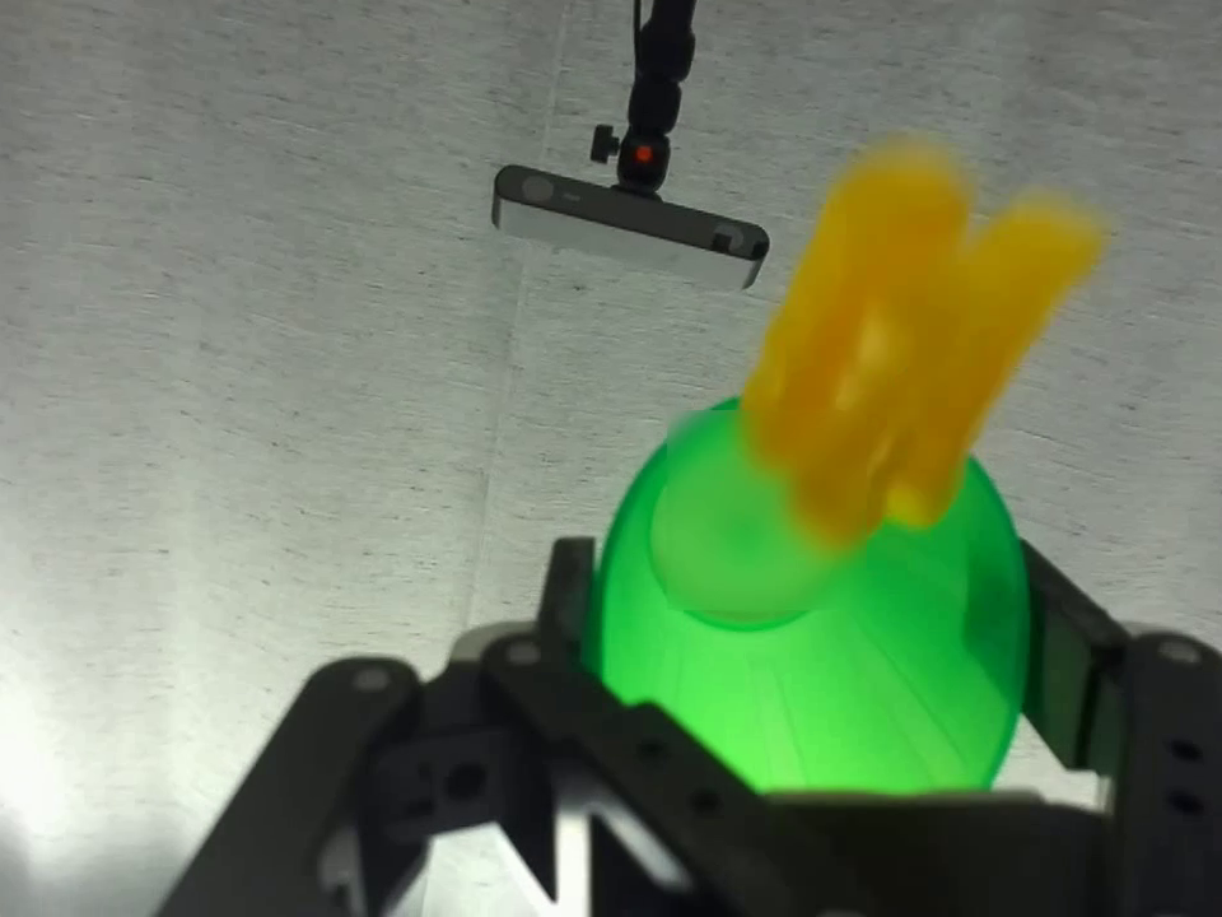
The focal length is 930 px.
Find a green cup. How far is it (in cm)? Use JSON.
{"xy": [831, 660], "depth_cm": 15.3}
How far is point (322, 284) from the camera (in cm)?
106.9
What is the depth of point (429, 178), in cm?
101.4
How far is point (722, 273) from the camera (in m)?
0.586
